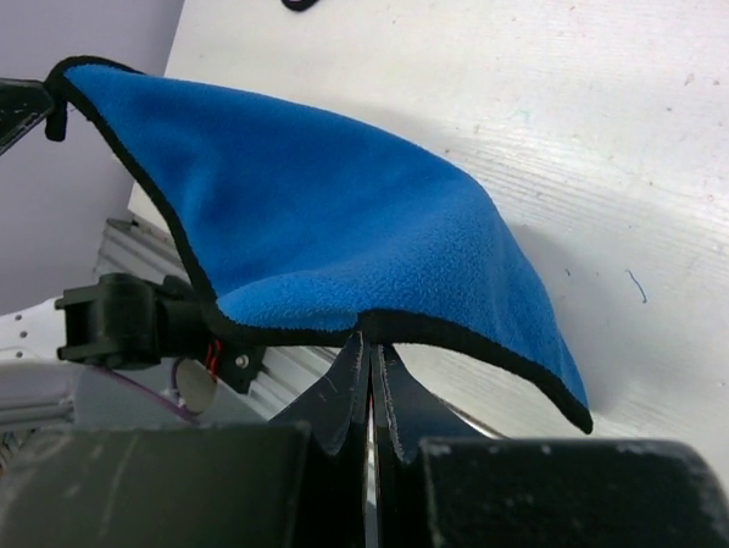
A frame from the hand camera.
[request] Can you tell how far the surface at (26, 335) is from the camera?
[reply] 17.1 inches
[request] How much distance separates the camera from the surface at (728, 535)?
[reply] 1.1 inches
[request] Estimate the camera's range to the surface at (11, 199).
[reply] 24.7 inches
